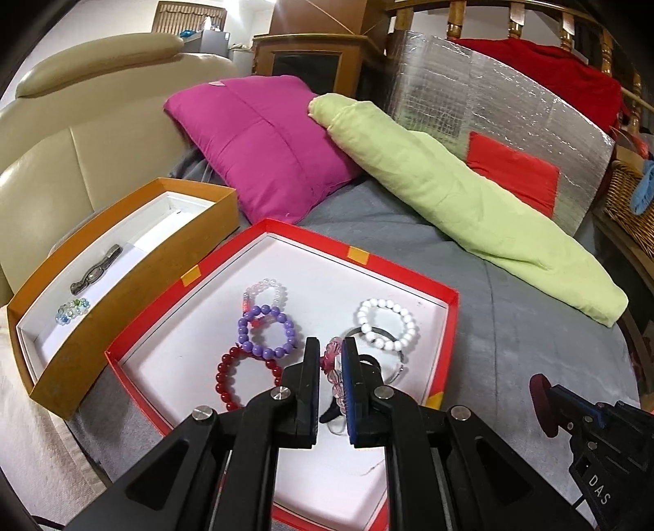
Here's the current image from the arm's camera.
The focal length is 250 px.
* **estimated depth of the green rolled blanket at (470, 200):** 0.381 m
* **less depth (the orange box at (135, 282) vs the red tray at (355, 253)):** the orange box
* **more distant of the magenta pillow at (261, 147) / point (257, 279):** the magenta pillow at (261, 147)
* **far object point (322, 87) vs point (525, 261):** point (322, 87)
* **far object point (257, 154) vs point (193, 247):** point (257, 154)
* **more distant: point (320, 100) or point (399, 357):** point (320, 100)
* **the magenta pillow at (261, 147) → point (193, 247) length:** 0.198 m
